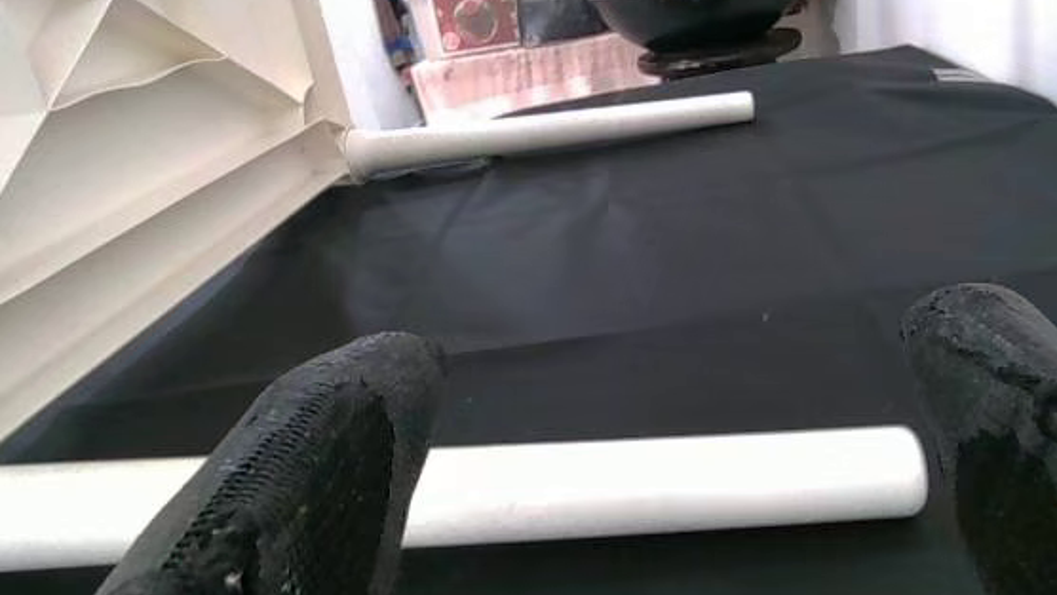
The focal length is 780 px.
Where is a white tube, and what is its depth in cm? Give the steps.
Location: (373, 151)
Edges: (347, 156), (754, 116)
Size in pixels = √((754 - 347)² + (156 - 116)²) = 409 px
Physical size ≈ 36.8 cm
Distance from the camera = focal length × physical size / size in pixels = 780 × 36.8 / 409 = 70.2 cm
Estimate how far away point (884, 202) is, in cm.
46.6
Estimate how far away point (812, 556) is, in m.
0.233
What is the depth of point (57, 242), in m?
0.391
